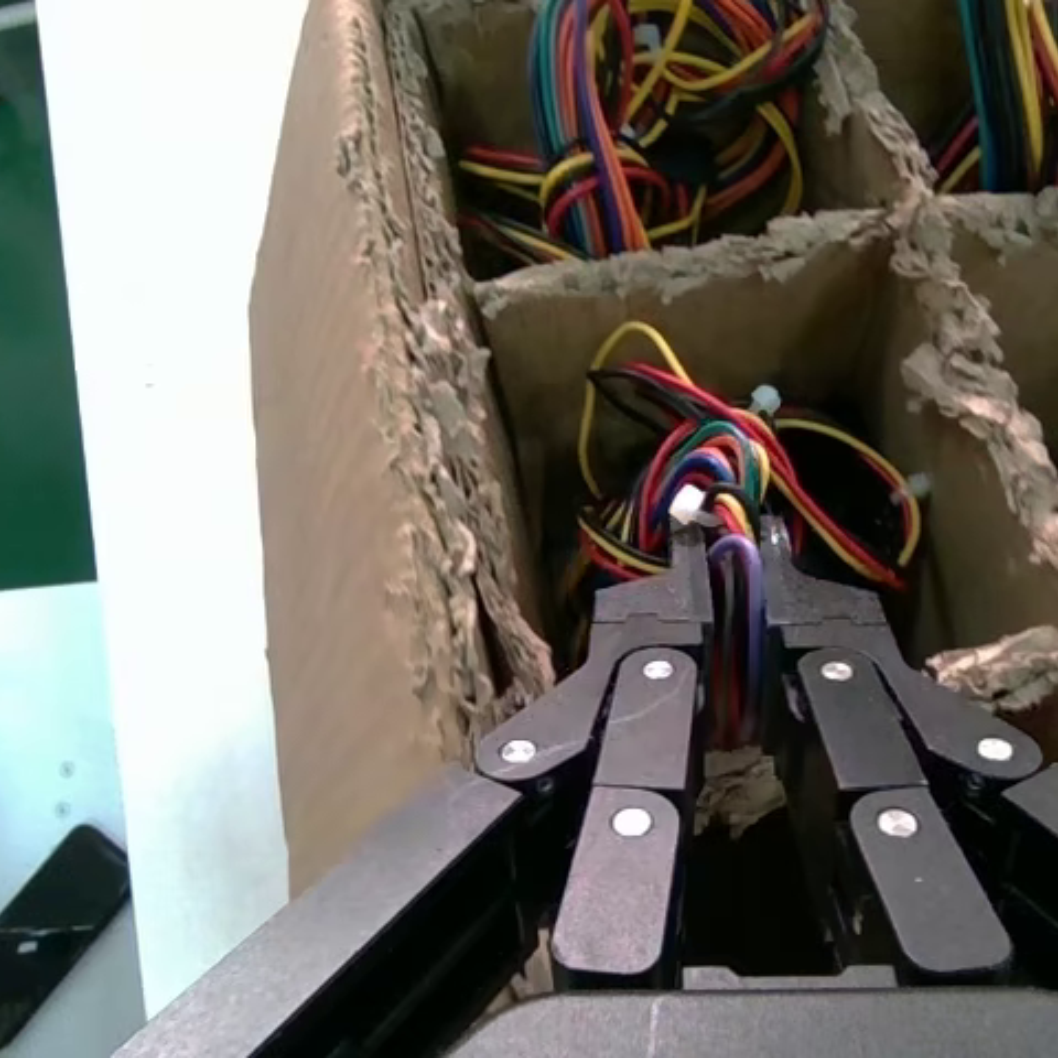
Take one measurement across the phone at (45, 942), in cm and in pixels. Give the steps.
Actual size ≈ 7.8 cm
Endpoints: (5, 908), (74, 967)
Size in the image = √((74 − 5)² + (967 − 908)²) = 91 px
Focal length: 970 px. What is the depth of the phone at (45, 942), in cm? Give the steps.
Distance from the camera = focal length × actual size / size in the image = 970 × 7.8 / 91 = 83.1 cm
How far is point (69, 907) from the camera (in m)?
0.795
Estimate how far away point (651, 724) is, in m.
0.104
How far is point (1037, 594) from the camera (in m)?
0.173
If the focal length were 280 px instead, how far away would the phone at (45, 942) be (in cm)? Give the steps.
Distance from the camera = focal length × actual size / size in the image = 280 × 7.8 / 91 = 24.0 cm
